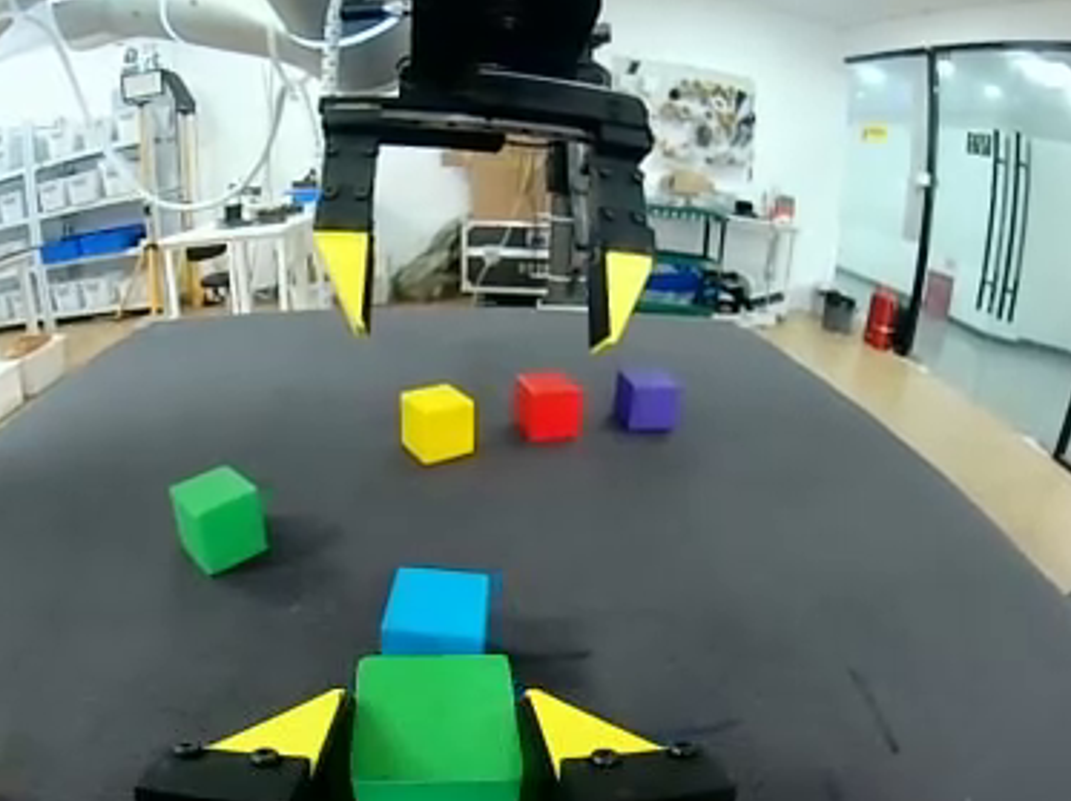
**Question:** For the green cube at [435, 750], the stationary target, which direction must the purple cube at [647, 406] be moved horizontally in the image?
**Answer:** left

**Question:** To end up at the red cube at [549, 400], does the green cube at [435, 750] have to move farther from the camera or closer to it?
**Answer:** farther

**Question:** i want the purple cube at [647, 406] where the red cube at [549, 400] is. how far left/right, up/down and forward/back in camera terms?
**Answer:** left by 0.063 m; up by 0.000 m; back by 0.016 m

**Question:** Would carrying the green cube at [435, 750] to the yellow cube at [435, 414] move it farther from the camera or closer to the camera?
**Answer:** farther

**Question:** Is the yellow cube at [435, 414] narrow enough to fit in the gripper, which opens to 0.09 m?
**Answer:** yes

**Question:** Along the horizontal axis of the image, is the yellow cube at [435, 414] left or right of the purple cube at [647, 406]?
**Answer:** left

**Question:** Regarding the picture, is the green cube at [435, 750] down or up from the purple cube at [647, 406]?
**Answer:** down

